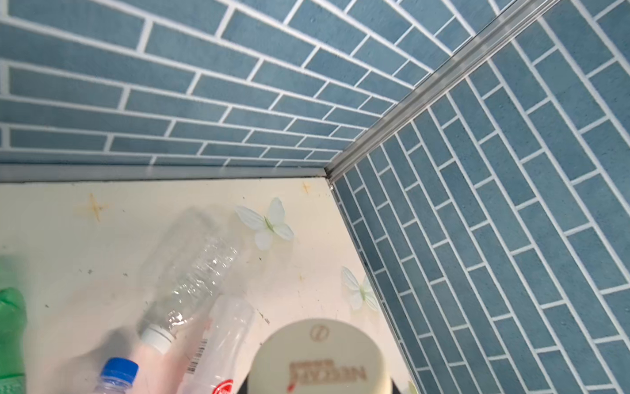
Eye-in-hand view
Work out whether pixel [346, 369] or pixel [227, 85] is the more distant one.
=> pixel [227, 85]
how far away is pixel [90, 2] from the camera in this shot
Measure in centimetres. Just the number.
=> 24.4
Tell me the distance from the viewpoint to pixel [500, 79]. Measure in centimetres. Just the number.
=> 52.5
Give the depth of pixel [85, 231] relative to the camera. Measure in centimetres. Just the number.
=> 34.9
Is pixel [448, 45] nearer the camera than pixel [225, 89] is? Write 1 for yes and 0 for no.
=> 0
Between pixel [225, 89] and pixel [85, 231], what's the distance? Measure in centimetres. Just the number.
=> 22.8
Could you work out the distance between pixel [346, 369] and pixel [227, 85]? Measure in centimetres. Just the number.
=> 37.3
